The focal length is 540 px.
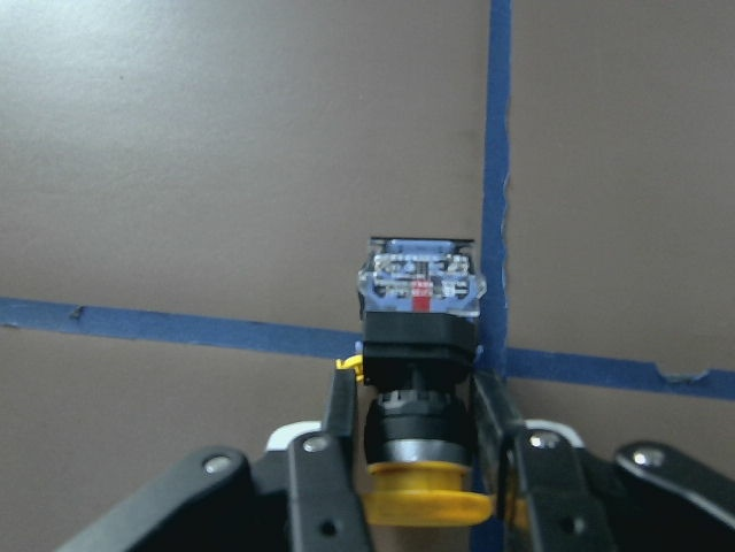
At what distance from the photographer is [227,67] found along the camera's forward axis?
8.98 inches

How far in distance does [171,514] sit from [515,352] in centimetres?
11.7

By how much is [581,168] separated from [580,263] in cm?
4.2

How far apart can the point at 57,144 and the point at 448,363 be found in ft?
0.58

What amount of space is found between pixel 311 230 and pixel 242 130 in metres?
0.06

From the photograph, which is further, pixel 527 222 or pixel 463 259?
pixel 527 222

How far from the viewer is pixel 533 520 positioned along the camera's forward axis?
0.08 metres

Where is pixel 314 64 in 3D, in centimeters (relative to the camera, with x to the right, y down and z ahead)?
(-2.7, -8.9, 22.9)

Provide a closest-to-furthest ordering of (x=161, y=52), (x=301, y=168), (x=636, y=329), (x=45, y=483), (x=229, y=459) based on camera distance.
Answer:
(x=229, y=459) < (x=45, y=483) < (x=636, y=329) < (x=301, y=168) < (x=161, y=52)

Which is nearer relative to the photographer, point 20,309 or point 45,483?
point 45,483

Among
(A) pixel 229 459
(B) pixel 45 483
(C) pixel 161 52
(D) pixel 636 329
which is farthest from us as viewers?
(C) pixel 161 52

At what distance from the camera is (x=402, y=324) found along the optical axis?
0.15 metres

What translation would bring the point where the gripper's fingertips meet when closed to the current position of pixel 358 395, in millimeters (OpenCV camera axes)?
(-17, -2, 5)

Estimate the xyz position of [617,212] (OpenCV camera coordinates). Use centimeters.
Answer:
(8.9, -2.3, 19.8)

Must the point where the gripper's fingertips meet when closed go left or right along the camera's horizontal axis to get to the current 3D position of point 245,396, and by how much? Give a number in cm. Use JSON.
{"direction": "left", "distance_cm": 5.3}

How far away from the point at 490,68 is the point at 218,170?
121mm

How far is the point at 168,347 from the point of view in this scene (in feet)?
0.57

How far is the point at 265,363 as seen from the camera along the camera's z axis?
17.3cm

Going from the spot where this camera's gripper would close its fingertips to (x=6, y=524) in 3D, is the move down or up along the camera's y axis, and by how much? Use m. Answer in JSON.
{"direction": "down", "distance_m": 0.033}

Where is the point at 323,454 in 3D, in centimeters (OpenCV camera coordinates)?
(-1.1, 3.7, 11.0)

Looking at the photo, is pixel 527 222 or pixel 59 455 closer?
pixel 59 455

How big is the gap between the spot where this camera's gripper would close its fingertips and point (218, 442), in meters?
0.06

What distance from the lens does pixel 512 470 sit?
0.379 ft

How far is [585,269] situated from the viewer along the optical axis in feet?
0.62

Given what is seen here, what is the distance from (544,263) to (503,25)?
118 millimetres

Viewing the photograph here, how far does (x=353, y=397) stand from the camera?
142 millimetres

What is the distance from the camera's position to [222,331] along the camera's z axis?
17.8 cm
